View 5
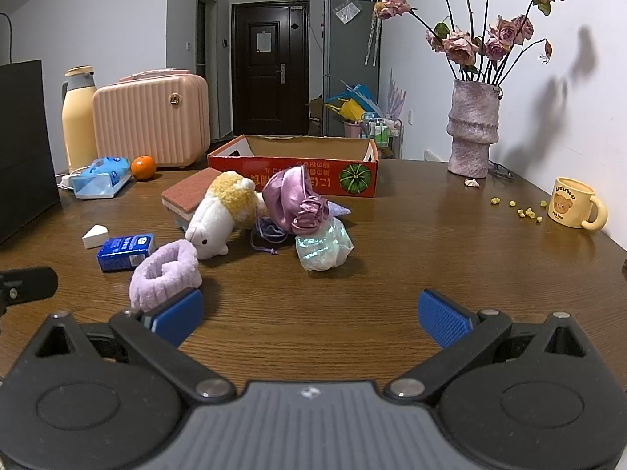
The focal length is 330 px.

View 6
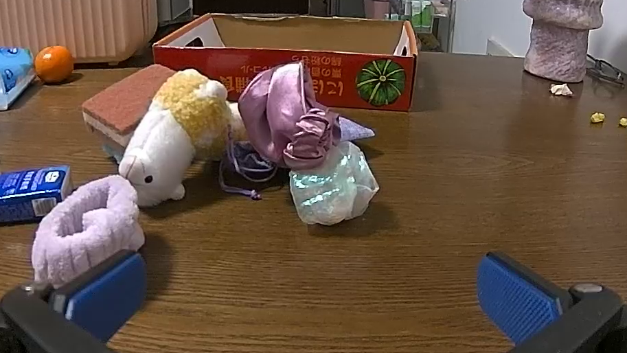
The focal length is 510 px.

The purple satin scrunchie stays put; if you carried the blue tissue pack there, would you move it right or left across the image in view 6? right
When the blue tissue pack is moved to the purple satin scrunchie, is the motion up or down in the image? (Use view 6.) up
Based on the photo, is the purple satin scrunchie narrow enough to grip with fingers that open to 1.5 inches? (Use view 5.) no
